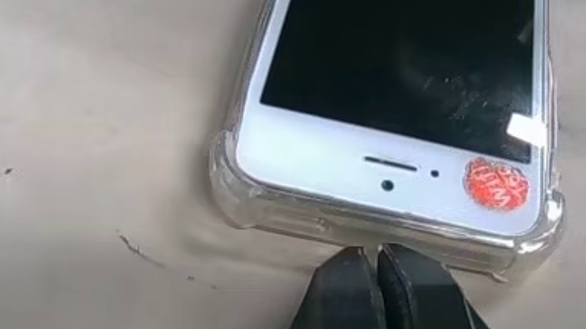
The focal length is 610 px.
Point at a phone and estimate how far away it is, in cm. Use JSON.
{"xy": [397, 87], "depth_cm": 11.6}
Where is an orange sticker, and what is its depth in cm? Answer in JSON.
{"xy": [498, 187], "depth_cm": 10.8}
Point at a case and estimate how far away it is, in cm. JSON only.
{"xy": [250, 202], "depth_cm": 10.4}
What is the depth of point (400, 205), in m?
0.10
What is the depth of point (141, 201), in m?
0.11
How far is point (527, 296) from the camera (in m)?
0.11
